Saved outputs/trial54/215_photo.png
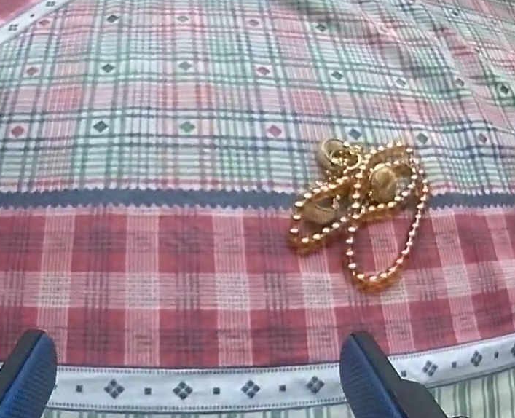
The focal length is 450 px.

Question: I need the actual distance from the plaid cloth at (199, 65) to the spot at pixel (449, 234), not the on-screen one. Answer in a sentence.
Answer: A straight line from the plaid cloth at (199, 65) to the spot at pixel (449, 234) would be 19.2 centimetres long.

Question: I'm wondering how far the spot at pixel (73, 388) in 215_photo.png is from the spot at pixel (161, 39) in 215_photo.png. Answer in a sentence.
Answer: The spot at pixel (161, 39) in 215_photo.png and the spot at pixel (73, 388) in 215_photo.png sit about 22.9 centimetres from each other.

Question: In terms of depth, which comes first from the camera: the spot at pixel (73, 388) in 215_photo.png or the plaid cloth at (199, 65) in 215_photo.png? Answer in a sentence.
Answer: Of the spot at pixel (73, 388) in 215_photo.png and the plaid cloth at (199, 65) in 215_photo.png, the one in front from the camera's view is the spot at pixel (73, 388) in 215_photo.png.

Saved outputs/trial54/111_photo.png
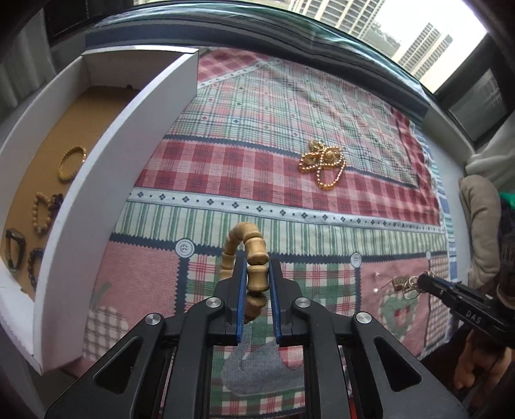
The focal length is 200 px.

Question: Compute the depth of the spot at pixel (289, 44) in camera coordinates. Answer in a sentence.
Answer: From the lens, the spot at pixel (289, 44) is about 36.8 centimetres away.

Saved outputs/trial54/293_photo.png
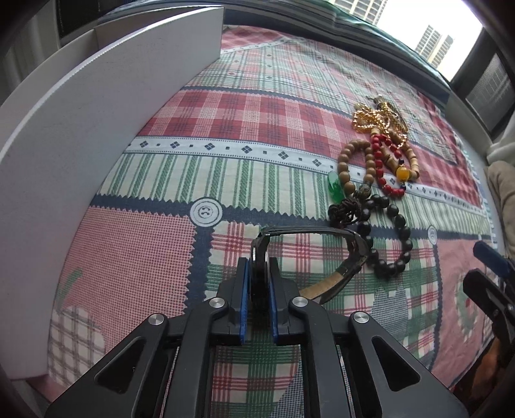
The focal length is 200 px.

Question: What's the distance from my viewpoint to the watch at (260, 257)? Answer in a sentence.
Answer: Along the camera's viewing axis, the watch at (260, 257) is 11.1 centimetres out.

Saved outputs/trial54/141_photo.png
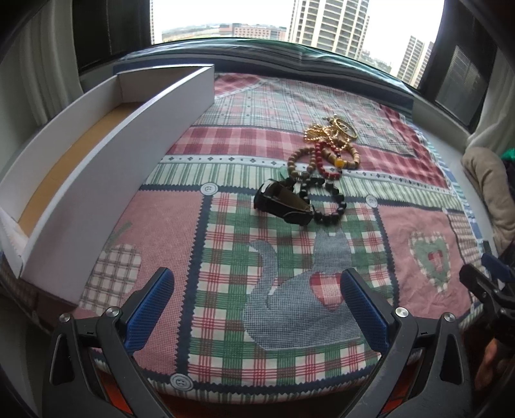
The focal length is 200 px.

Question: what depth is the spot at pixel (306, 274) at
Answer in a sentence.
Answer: Measured from the camera, the spot at pixel (306, 274) is 20.2 centimetres away.

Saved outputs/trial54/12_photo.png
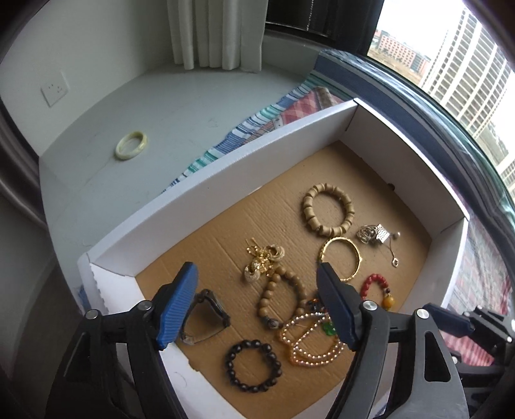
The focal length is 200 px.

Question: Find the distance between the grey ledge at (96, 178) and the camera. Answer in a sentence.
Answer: Judging by eye, the grey ledge at (96, 178) is 30.2 centimetres from the camera.

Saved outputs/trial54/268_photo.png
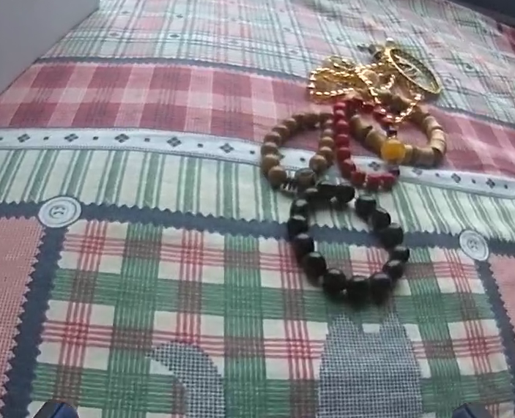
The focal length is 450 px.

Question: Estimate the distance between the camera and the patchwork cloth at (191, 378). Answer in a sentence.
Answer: The photo places the patchwork cloth at (191, 378) at a depth of 17.4 centimetres.

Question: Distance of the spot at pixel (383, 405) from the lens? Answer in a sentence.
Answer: The photo places the spot at pixel (383, 405) at a depth of 18.0 centimetres.

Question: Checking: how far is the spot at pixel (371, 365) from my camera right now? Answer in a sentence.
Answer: The spot at pixel (371, 365) sits 19.1 centimetres from the camera.

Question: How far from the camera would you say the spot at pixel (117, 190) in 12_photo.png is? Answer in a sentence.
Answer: The spot at pixel (117, 190) in 12_photo.png has a depth from the camera of 29.1 centimetres.

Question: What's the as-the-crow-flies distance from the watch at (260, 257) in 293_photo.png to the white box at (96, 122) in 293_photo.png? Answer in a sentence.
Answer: In the real scene, the watch at (260, 257) in 293_photo.png and the white box at (96, 122) in 293_photo.png are separated by 15.3 centimetres, point to point.

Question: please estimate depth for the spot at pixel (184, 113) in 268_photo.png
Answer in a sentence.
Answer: The spot at pixel (184, 113) in 268_photo.png appears at a camera distance of 29.2 centimetres.

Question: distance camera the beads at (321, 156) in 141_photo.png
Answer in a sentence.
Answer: The beads at (321, 156) in 141_photo.png lies at roughly 31.9 centimetres from the camera.

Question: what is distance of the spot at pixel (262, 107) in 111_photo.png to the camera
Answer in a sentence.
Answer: The distance between the camera and the spot at pixel (262, 107) in 111_photo.png comes out to 32.7 centimetres.

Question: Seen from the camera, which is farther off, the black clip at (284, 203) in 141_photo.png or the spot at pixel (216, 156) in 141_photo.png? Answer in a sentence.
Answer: Comparing how far the black clip at (284, 203) in 141_photo.png and the spot at pixel (216, 156) in 141_photo.png are from the camera, the farther is the spot at pixel (216, 156) in 141_photo.png.

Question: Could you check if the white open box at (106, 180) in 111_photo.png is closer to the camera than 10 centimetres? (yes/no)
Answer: No.

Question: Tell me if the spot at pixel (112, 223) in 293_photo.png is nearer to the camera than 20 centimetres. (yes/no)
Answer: Yes.

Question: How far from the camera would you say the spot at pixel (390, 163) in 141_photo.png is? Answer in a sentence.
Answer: The camera sees the spot at pixel (390, 163) in 141_photo.png at a depth of 34.0 centimetres.

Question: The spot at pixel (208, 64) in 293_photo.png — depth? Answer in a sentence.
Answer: The depth of the spot at pixel (208, 64) in 293_photo.png is 22.4 centimetres.

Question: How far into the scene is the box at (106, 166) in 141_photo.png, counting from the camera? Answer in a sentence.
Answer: Seen from the camera, the box at (106, 166) in 141_photo.png lies at a depth of 17.1 centimetres.

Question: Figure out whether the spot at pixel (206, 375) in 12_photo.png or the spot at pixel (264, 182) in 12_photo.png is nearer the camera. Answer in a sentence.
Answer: Between the spot at pixel (264, 182) in 12_photo.png and the spot at pixel (206, 375) in 12_photo.png, the one more in the foreground is the spot at pixel (206, 375) in 12_photo.png.

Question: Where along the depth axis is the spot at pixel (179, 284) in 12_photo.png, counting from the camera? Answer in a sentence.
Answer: Looking through the camera, the spot at pixel (179, 284) in 12_photo.png is about 8.8 centimetres away.

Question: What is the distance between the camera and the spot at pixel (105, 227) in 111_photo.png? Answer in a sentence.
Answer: Measured from the camera, the spot at pixel (105, 227) in 111_photo.png is 18.6 centimetres away.

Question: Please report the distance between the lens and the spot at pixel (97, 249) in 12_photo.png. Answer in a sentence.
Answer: Measured from the camera, the spot at pixel (97, 249) in 12_photo.png is 14.6 centimetres away.

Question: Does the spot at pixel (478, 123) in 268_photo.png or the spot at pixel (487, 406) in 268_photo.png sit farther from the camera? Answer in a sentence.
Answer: For the spot at pixel (478, 123) in 268_photo.png versus the spot at pixel (487, 406) in 268_photo.png, the deeper object is the spot at pixel (478, 123) in 268_photo.png.

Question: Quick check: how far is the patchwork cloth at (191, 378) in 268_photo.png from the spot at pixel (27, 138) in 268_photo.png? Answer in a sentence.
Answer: The real-world distance between the patchwork cloth at (191, 378) in 268_photo.png and the spot at pixel (27, 138) in 268_photo.png is approximately 18.2 centimetres.

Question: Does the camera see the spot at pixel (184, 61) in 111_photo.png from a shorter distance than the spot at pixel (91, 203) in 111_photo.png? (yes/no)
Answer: No.

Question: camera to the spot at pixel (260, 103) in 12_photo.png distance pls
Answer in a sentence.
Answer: The distance between the camera and the spot at pixel (260, 103) in 12_photo.png comes out to 40.8 centimetres.

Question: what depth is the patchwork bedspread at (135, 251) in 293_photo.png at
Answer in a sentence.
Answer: Measured from the camera, the patchwork bedspread at (135, 251) in 293_photo.png is 11.7 centimetres away.

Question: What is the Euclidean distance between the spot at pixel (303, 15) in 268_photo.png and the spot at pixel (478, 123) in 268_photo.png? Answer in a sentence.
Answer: The 3D distance between the spot at pixel (303, 15) in 268_photo.png and the spot at pixel (478, 123) in 268_photo.png comes to 21.1 centimetres.

